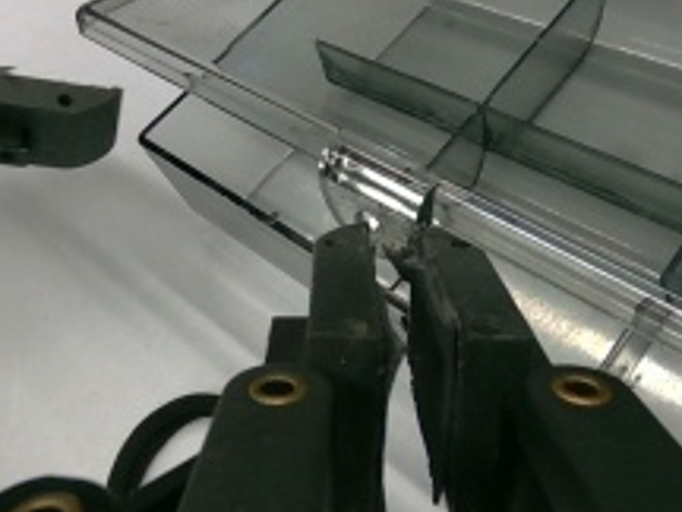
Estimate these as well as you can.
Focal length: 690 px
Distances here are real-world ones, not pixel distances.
Prompt: I'm wondering how far the point at <506, 118> is from the point at <396, 463>.
Response: 8.8 cm

Prompt: What's the distance to the point at <405, 137> from the camera position?
Response: 20.5 cm

Prompt: The point at <506, 118> nearer to the lens than the point at <279, 500>?
Response: no

